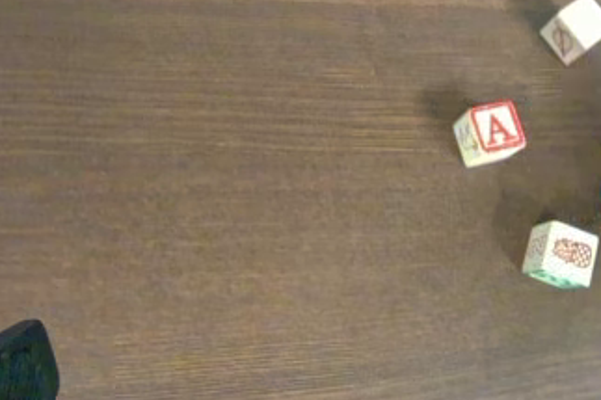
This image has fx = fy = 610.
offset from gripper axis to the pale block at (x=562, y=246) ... right: 122 millimeters, then down: 141 millimeters
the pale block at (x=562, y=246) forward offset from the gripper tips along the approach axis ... 219 millimeters
